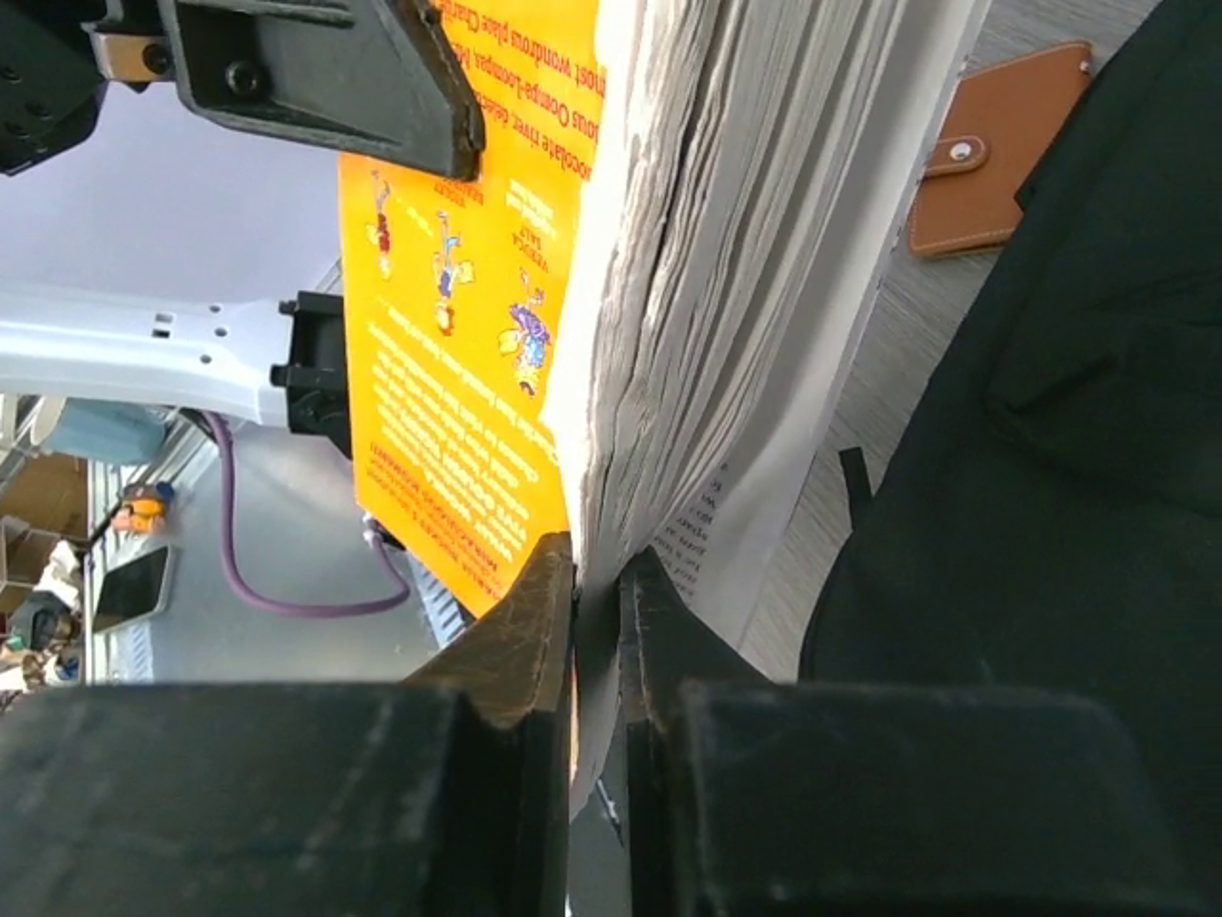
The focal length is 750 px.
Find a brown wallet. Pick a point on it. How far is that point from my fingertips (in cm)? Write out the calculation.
Where the fingertips would meet: pixel (599, 548), depth ~ 14.9 cm
Brown wallet: pixel (993, 172), depth ~ 36.1 cm
Ahead = object depth - fingertip depth = 36.1 - 14.9 = 21.2 cm
Right of the fingertips ~ 18.8 cm
Down from the fingertips ~ -15.7 cm
Straight-line distance = sqrt(ahead**2 + right**2 + down**2) = sqrt(21.2**2 + 18.8**2 + (-15.7)**2) = 32.4 cm
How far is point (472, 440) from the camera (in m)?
0.17
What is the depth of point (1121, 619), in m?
0.25
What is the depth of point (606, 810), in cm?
39.2
